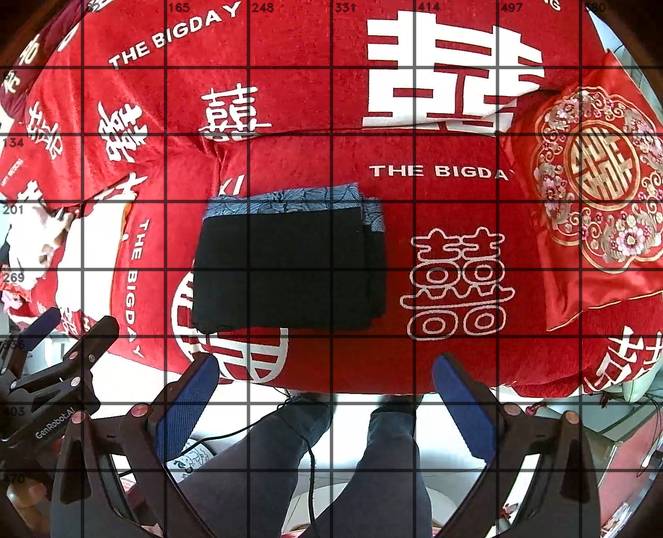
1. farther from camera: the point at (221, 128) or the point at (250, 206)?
The point at (221, 128)
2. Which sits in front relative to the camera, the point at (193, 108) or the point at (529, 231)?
The point at (529, 231)
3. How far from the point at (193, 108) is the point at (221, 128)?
~8.8cm
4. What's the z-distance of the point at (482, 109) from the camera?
~33.0cm
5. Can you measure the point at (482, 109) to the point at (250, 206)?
~45.8cm
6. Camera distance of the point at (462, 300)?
~34.6cm
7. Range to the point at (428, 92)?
~33.1cm
